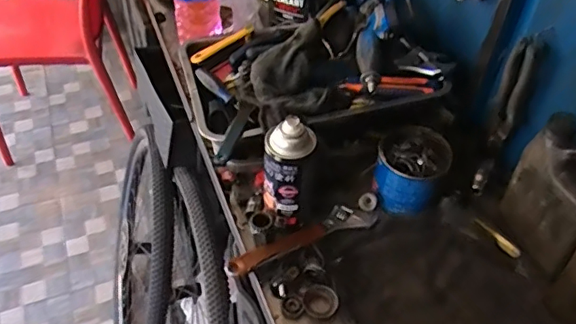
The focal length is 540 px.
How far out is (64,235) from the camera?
1.77m

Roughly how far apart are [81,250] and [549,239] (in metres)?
1.47

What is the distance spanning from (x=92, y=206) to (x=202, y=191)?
88.2 cm

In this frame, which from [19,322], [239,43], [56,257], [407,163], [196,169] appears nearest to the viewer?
[407,163]

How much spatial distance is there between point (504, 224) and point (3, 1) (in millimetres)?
1973

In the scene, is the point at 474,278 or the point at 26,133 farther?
the point at 26,133

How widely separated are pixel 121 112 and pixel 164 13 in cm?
117.0

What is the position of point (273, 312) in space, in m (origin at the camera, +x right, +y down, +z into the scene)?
(-0.018, 0.187, 0.667)

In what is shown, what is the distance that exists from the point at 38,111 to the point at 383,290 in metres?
1.95

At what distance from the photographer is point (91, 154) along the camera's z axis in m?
2.07

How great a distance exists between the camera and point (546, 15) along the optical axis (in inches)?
27.13

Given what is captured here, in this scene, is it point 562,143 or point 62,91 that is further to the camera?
point 62,91

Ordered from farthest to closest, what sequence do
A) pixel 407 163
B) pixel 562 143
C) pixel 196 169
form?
pixel 196 169 → pixel 407 163 → pixel 562 143

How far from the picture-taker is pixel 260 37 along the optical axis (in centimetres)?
93.9

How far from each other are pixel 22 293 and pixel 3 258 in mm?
171

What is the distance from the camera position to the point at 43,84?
2.32 meters

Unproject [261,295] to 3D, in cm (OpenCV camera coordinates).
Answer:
(-3.3, 16.9, 67.8)

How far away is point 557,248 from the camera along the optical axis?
26.56 inches

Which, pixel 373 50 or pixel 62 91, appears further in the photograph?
pixel 62 91

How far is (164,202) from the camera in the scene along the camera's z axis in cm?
126.4

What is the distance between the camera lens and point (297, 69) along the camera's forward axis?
2.620 ft

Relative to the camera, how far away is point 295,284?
0.69m

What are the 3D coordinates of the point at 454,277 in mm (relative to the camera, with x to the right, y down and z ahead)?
(224, 154, 719)
